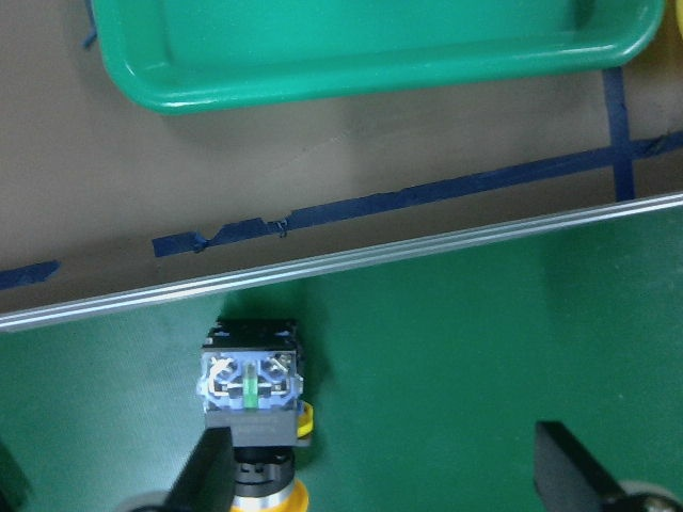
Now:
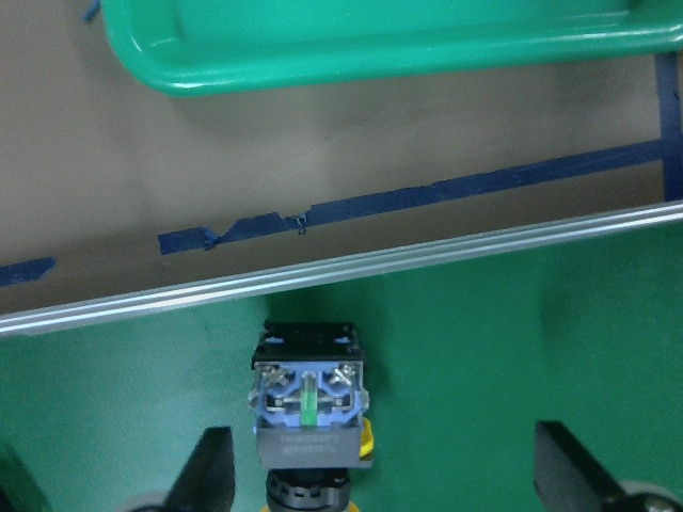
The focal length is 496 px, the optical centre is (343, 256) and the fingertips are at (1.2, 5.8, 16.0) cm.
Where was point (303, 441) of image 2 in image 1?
[246, 421]
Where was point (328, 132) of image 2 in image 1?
[305, 144]
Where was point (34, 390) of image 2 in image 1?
[16, 382]
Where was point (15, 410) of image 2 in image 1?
[0, 400]
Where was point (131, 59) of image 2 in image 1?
[125, 81]
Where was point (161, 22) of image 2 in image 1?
[152, 48]
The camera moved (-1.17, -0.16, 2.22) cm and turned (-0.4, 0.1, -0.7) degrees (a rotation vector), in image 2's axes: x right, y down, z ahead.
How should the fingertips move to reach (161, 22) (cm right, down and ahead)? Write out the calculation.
Match in image 1: (152, 48)
Lens distortion: small
Without the rotation = (152, 48) rotated by (0.4, -0.1, 0.7) degrees = (153, 41)
Disparity in y = 41 - 22 = 19 px
Pixels from centre = 41 - 256 = -215 px
Depth = (focal length * move down - pixels from centre * move ahead) / disparity = (496 * (-0.16) - (-215) * 2.22) / 19 = (-79.36 - (-477.3)) / 19 = 397.94 / 19 = 20.9 cm
Right of the camera = (x - centre x) * depth / focal length = (161 - 343) * 20.9 / 496 = -7.7 cm
Down from the camera = (y - centre y) * depth / focal length = (22 - 256) * 20.9 / 496 = -9.9 cm
Offset = (right, down, depth) - fingertips = (-7.7, -9.9, 20.9) - (1.2, 5.8, 16.0) = (-8.9, -15.7, 4.9) cm
Is that point where the fingertips would close? no
